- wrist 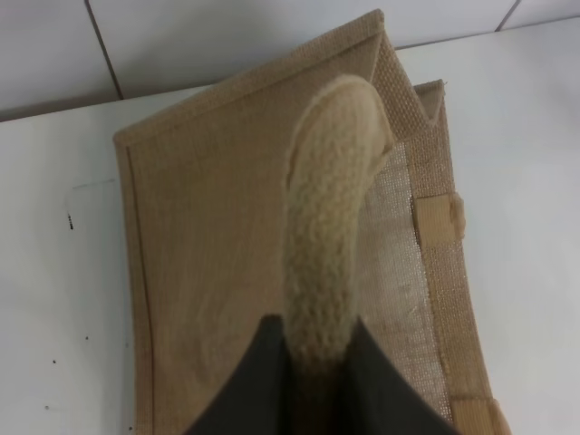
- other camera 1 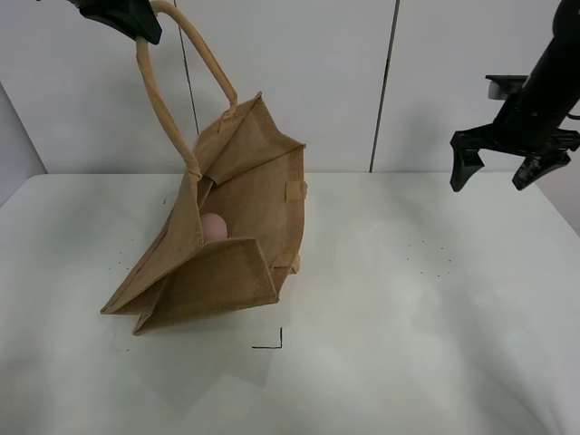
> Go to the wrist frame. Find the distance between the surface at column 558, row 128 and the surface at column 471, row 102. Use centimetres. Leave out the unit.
7.9
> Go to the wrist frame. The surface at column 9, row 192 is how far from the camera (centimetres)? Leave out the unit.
44.0
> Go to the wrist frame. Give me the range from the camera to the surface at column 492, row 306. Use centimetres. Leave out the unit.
43.4
